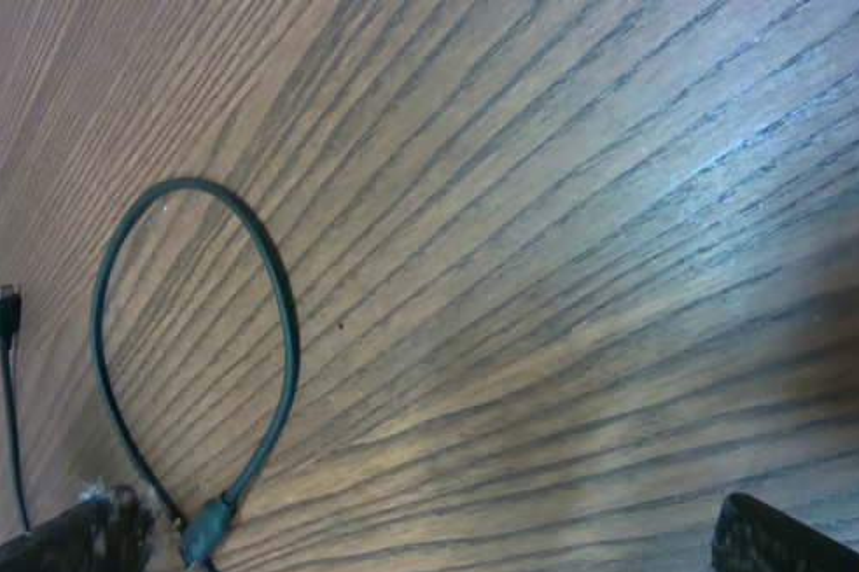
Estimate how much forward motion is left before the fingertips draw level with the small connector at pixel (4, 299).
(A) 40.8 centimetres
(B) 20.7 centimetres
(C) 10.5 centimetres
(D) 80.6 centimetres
B

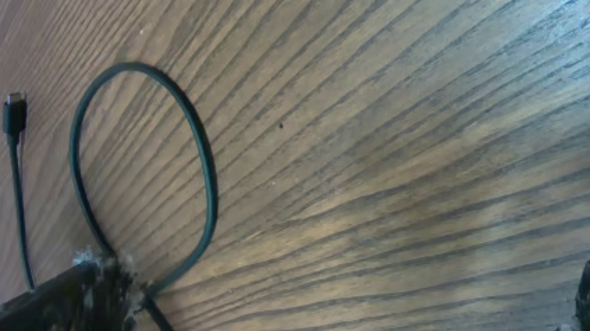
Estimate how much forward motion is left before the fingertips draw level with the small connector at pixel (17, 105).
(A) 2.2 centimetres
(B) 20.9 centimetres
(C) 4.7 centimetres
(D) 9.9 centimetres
B

